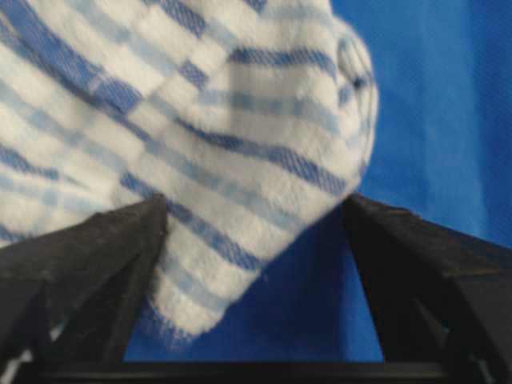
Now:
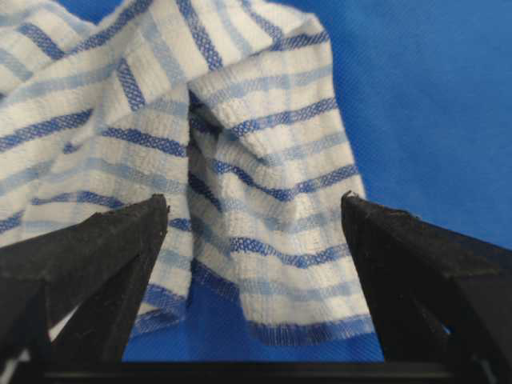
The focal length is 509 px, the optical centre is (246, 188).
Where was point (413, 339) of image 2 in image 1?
on the gripper
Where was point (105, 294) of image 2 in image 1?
on the gripper
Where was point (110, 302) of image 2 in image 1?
on the gripper
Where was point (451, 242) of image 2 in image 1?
on the gripper
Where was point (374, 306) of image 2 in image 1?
on the gripper
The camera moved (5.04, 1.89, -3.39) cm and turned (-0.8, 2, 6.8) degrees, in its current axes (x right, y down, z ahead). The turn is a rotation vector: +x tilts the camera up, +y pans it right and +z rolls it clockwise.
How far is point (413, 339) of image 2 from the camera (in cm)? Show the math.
Match in image 1: it moves with the camera, so can't triangulate
Depth ≈ 11.8 cm
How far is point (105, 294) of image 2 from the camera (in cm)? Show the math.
Match in image 1: it moves with the camera, so can't triangulate
Depth ≈ 12.9 cm
